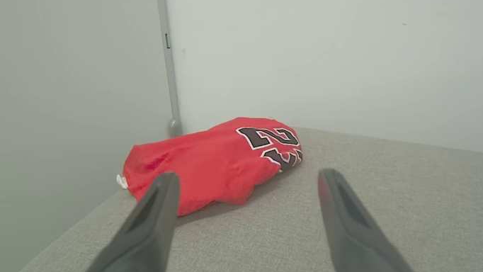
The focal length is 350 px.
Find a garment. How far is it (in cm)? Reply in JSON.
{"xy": [209, 163], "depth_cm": 38.6}
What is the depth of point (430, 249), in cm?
30.5
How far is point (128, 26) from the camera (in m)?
0.725
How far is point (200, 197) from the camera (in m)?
0.353
